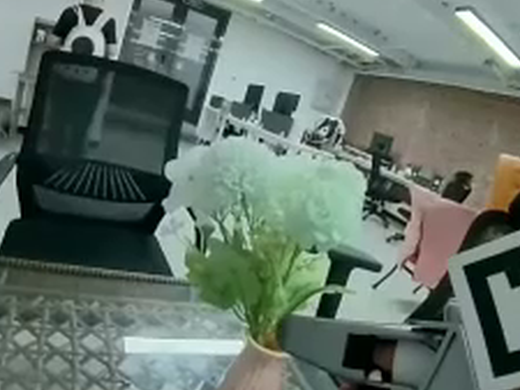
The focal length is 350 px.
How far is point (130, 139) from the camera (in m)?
1.057
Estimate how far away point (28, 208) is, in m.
1.002
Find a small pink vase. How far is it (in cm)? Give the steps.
Position in the image: (260, 372)
Opposite edges: (227, 369), (285, 369)
Span in pixels = 285 - 227 = 58 px
Physical span ~ 4.9 cm
Distance from the camera = focal length * physical span / span in pixels = 350 * 4.9 / 58 = 29.6 cm
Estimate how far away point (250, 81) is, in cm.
506.6
